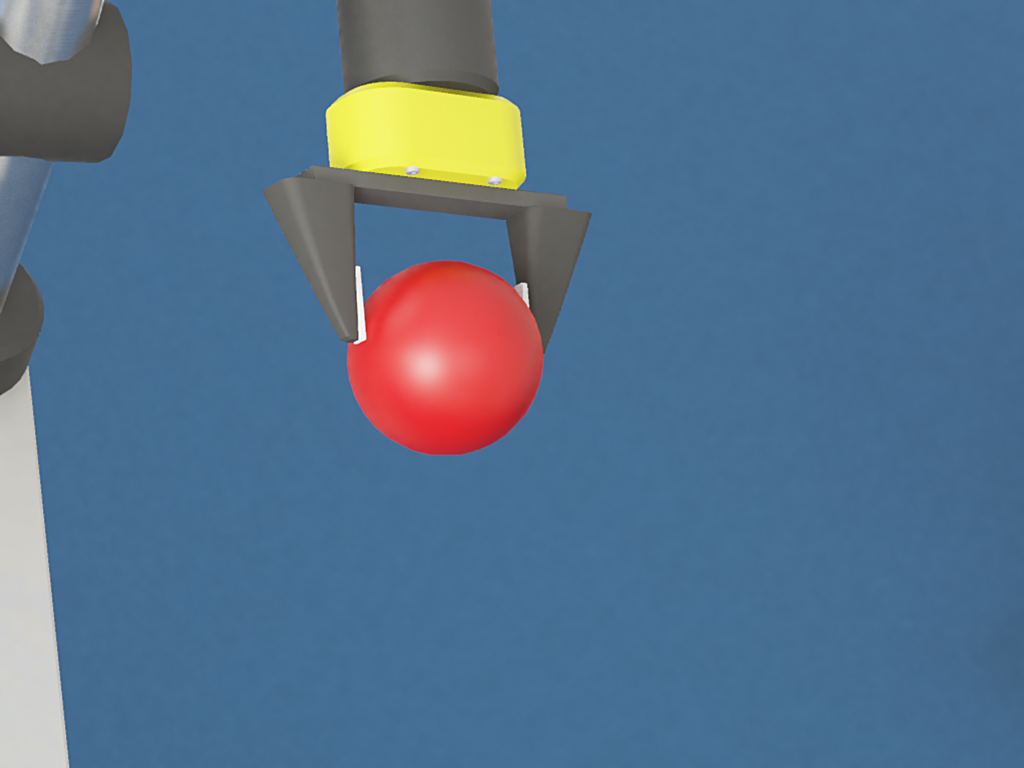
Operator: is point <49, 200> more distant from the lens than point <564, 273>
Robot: yes
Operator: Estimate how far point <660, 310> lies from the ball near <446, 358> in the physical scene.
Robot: about 2.00 metres
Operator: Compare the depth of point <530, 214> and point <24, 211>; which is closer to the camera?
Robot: point <530, 214>
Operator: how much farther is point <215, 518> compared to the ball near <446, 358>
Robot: about 1.57 metres
